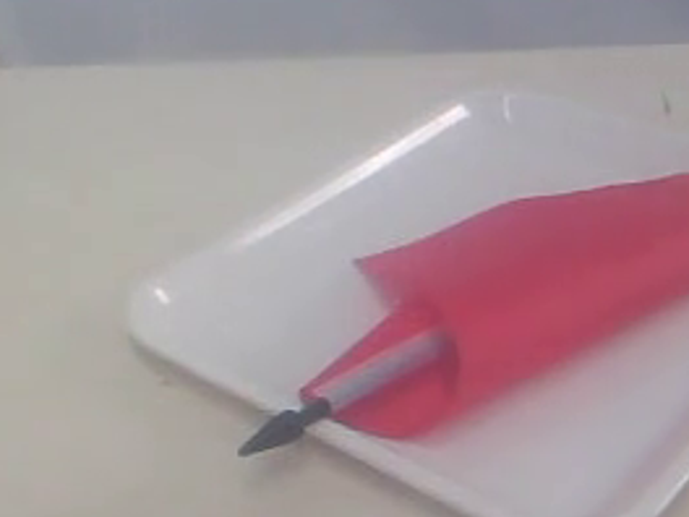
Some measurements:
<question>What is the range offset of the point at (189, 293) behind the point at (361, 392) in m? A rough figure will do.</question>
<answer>~0.07 m.</answer>
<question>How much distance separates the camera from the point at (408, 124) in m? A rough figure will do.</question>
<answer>~0.61 m.</answer>
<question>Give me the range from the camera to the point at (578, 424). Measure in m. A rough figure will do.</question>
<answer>~0.42 m.</answer>
